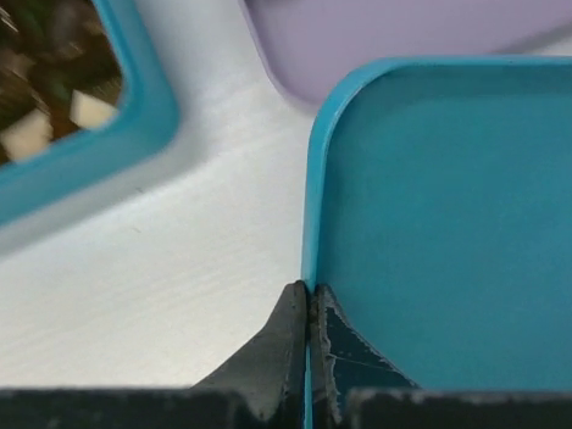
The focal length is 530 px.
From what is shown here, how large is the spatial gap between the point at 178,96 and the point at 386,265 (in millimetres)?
174

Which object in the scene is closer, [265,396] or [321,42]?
[265,396]

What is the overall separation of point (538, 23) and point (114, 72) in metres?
0.208

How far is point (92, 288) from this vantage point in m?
0.282

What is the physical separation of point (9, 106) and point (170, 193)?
85 millimetres

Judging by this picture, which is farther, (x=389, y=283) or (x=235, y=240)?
(x=235, y=240)

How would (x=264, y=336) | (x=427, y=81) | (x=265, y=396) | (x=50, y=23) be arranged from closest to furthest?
(x=265, y=396)
(x=264, y=336)
(x=427, y=81)
(x=50, y=23)

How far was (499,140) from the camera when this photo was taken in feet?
0.469

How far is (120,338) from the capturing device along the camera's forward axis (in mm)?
279

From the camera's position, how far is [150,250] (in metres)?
0.279

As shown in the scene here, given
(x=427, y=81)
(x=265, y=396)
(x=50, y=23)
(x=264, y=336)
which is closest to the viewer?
(x=265, y=396)

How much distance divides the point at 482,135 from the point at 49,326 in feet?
0.796

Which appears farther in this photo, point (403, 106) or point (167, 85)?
point (167, 85)

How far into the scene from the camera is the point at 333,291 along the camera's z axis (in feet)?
0.488

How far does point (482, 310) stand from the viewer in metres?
0.161

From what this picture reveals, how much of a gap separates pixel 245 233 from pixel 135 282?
6.4cm

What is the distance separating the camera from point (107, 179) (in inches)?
11.18

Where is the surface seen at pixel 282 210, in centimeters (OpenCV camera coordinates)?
(-0.1, -0.2, 27.2)

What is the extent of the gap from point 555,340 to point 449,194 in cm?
7.4

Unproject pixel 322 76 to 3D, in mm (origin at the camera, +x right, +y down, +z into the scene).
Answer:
(19, -70, 270)

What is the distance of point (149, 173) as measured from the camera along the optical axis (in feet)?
0.923

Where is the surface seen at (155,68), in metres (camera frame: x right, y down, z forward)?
(-0.064, -0.071, 0.265)

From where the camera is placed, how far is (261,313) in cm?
27.1
